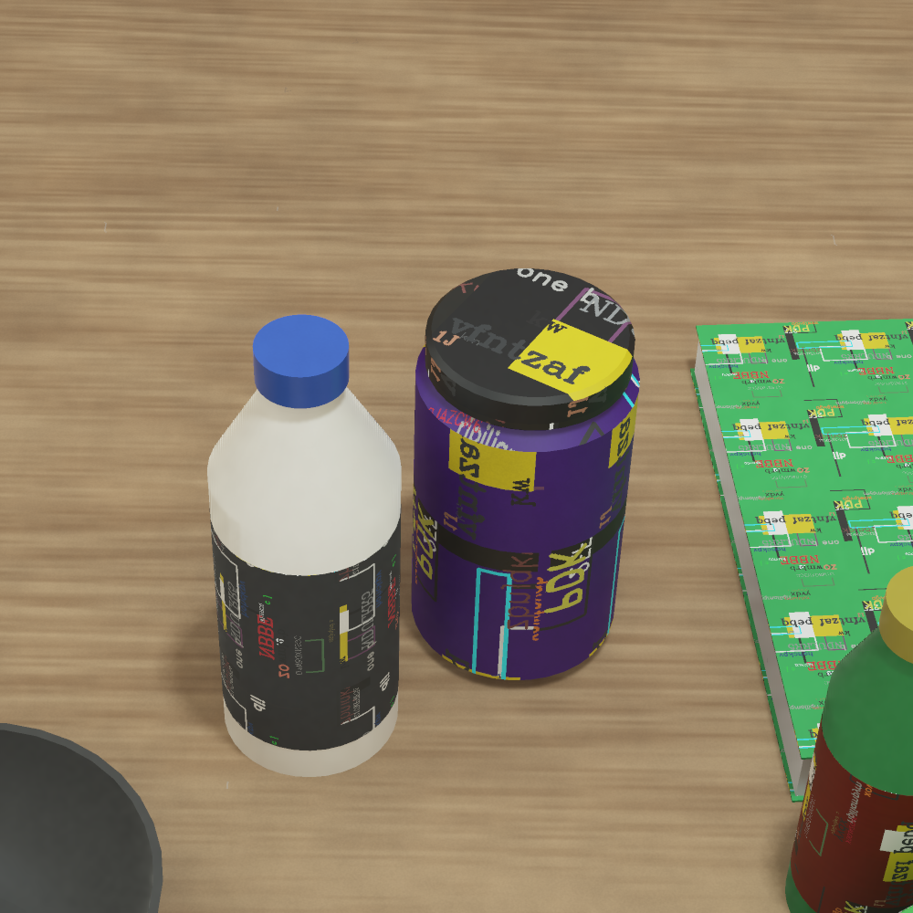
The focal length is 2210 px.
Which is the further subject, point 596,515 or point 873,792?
point 596,515

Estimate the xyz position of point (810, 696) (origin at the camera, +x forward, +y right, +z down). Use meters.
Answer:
(0.788, 0.126, 0.085)

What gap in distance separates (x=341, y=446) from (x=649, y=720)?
0.602 feet

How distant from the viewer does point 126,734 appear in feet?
2.623

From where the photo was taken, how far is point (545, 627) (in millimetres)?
797

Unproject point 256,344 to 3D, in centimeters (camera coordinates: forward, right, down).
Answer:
(68.9, -6.2, -3.5)

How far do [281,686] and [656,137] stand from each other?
0.427 m

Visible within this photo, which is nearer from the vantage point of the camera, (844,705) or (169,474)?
(844,705)

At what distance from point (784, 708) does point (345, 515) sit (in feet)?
0.636

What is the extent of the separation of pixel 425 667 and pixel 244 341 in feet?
0.661

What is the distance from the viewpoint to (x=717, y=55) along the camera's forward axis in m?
1.130

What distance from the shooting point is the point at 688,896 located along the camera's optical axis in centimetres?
75.5

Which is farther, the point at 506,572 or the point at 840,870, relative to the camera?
the point at 506,572

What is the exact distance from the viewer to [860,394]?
0.906 meters

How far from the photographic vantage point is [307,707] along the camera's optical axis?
0.761m

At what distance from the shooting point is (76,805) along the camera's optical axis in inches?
29.26

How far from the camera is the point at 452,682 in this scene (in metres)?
0.821

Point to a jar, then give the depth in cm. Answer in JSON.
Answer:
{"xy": [521, 471], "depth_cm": 74.1}
